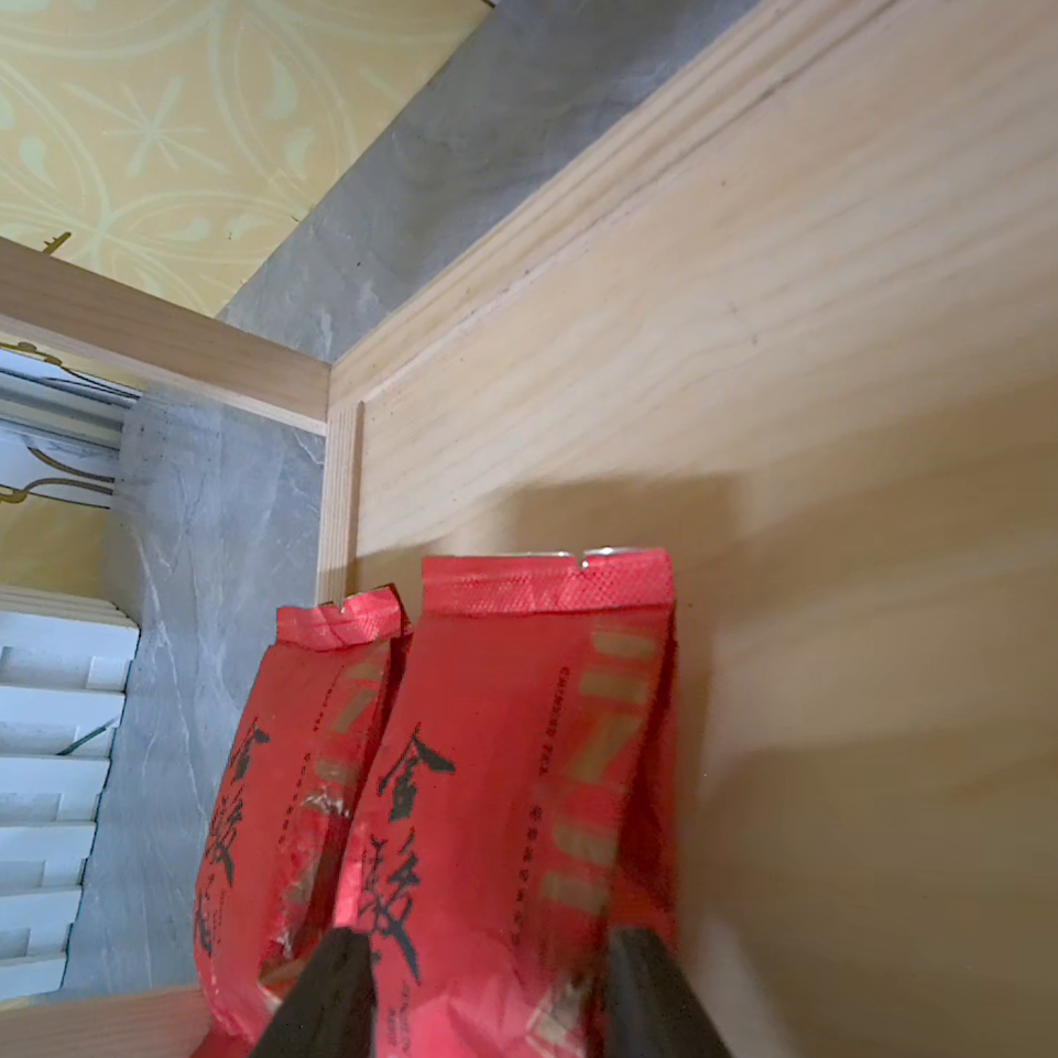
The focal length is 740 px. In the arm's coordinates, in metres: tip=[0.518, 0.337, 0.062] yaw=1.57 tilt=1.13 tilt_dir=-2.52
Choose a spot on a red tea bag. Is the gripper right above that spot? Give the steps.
Red tea bag: at (323, 688)
Where the gripper would land: (495, 964)
Offset right in the image ≈ -0.066 m
Offset up in the image ≈ 0.044 m
Image right, in the arm's axes = (cos(yaw), sin(yaw)) = (cos(1.57), sin(1.57)) = (0.001, 1.000)
Image up, in the arm's axes = (-sin(yaw), cos(yaw)) = (-1.000, 0.001)
Move = offset right × image right + offset up × image up = -0.066 × (0.001, 1.000) + 0.044 × (-1.000, 0.001) = (-0.044, -0.066) m
Target = tip + move = (0.518, 0.337) + (-0.044, -0.066) = (0.474, 0.271) m
Length of the move = √((-0.044)² + (-0.066)²) = 0.079 m
Lined up (within 0.02 m)? 0.079 ≥ 0.02, so no
